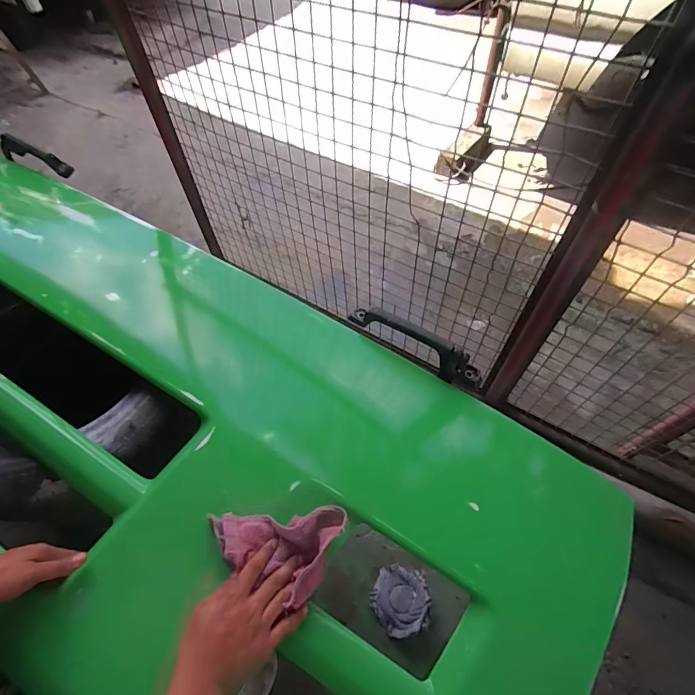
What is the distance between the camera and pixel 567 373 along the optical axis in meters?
1.10

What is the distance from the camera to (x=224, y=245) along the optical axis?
1.67 meters

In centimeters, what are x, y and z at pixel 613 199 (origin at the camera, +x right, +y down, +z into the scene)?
(47.3, -26.4, 71.3)

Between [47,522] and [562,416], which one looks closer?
[47,522]

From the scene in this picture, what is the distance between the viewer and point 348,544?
3.961 feet

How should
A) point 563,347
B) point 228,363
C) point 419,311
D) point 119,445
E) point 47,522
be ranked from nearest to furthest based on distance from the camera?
point 119,445
point 47,522
point 563,347
point 419,311
point 228,363

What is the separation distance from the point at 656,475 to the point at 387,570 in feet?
2.74

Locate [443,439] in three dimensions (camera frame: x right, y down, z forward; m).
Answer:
(0.314, 0.300, 1.304)

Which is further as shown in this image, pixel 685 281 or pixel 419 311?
pixel 419 311

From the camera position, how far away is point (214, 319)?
1.44 metres

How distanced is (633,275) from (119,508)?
1.00 meters

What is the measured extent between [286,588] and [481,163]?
31.70 inches

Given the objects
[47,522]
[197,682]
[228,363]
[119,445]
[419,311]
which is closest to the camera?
[197,682]

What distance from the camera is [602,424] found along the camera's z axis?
117.5 centimetres

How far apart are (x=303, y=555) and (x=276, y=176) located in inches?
39.26

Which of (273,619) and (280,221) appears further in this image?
(280,221)

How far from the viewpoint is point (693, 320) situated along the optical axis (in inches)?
31.25

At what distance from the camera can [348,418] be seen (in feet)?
4.78

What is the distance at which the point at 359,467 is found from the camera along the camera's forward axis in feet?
4.74

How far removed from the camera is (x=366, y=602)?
1113mm

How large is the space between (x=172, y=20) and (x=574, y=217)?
0.90 m

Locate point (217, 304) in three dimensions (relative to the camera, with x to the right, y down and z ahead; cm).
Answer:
(-45.5, -15.0, 140.8)

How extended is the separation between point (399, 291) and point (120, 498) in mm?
887
